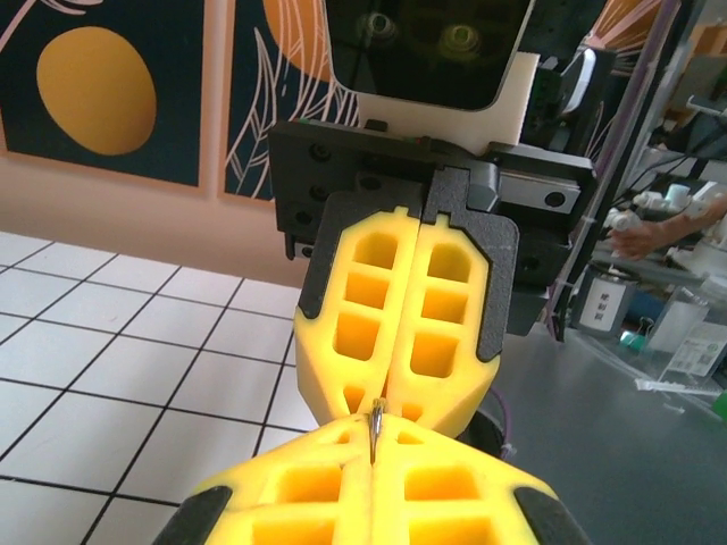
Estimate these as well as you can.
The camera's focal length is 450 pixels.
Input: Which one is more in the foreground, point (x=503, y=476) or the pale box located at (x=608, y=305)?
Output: point (x=503, y=476)
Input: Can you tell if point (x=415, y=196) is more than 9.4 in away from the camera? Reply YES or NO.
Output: NO
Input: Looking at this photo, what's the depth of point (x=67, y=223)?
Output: 0.749 m
